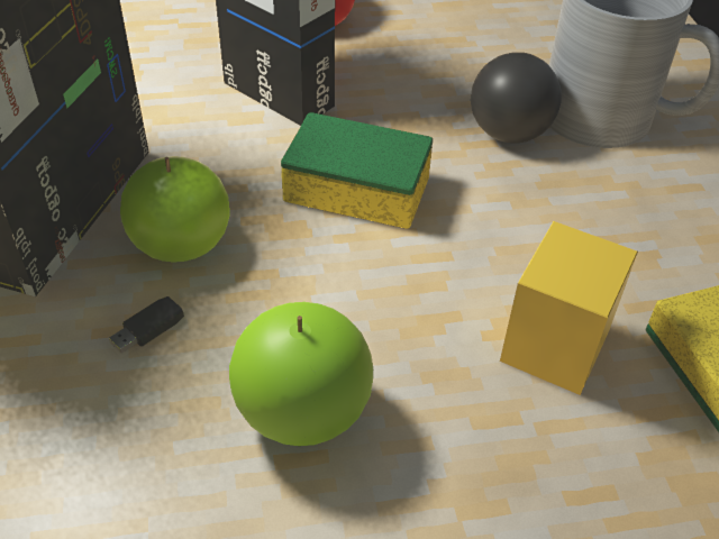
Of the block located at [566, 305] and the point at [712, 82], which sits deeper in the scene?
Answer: The point at [712, 82].
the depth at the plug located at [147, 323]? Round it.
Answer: About 51 cm.
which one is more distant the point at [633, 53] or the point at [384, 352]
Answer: The point at [633, 53].
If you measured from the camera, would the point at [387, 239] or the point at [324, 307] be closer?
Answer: The point at [324, 307].
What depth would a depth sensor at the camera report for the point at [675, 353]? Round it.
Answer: About 51 cm.
